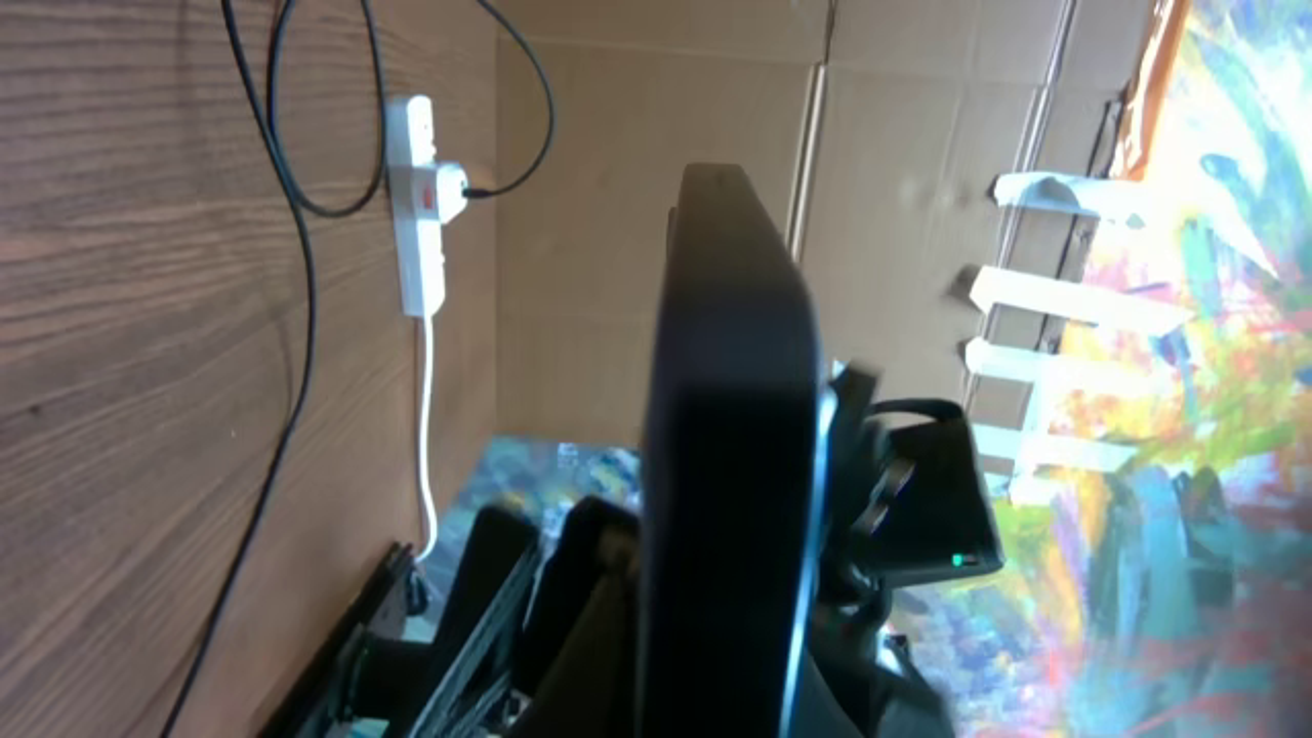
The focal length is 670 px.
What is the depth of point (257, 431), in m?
0.442
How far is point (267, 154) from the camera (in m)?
0.425
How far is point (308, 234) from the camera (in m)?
0.483
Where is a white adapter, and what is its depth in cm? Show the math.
Position in the image: (425, 183)
Endpoints: (419, 95), (438, 307)
Span in pixels = sqrt((438 - 419)^2 + (307 - 95)^2) = 213 px
Physical span ≈ 20.8 cm
Distance from the camera = focal length * physical span / span in pixels = 670 * 20.8 / 213 = 65.4 cm
